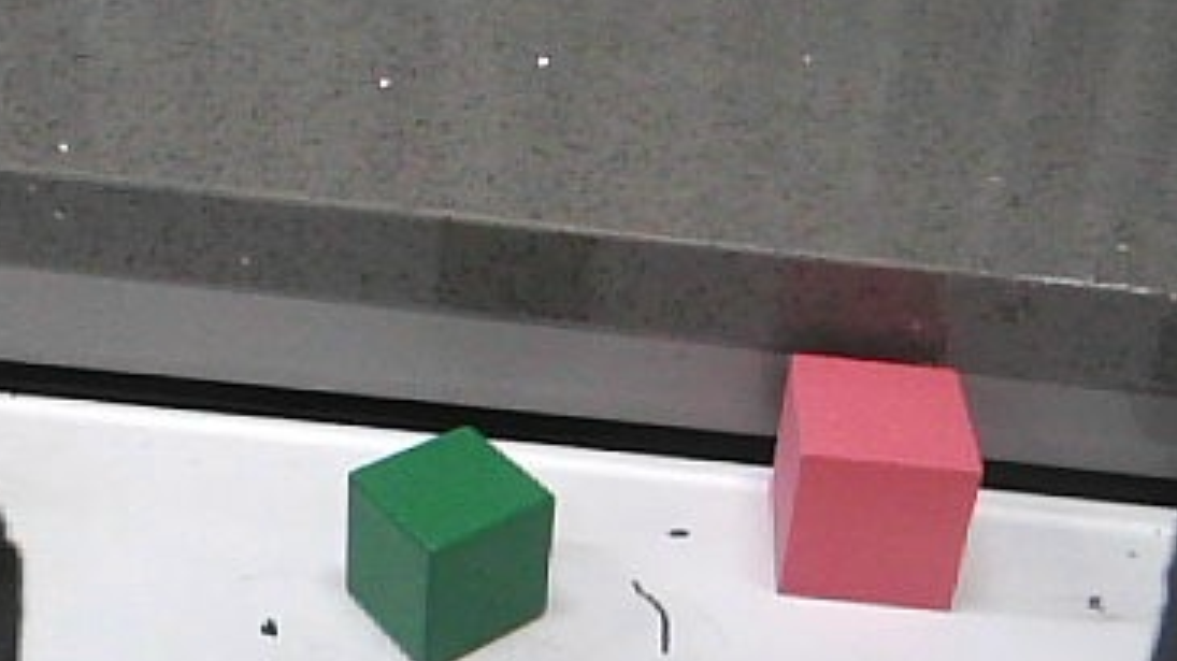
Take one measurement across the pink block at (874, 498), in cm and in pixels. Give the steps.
Actual size: about 8.2 cm
Opposite edges: (864, 601), (889, 364)
Apparent size = sqrt((889 - 864)^2 + (601 - 364)^2) = 238 px
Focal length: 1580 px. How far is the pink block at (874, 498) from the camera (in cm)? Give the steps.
Depth = focal length * actual size / apparent size = 1580 * 8.2 / 238 = 54.4 cm
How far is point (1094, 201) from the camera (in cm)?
61.9
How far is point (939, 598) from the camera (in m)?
0.538
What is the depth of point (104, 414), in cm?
59.7
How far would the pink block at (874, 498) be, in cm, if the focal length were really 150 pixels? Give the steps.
Depth = focal length * actual size / apparent size = 150 * 8.2 / 238 = 5.2 cm
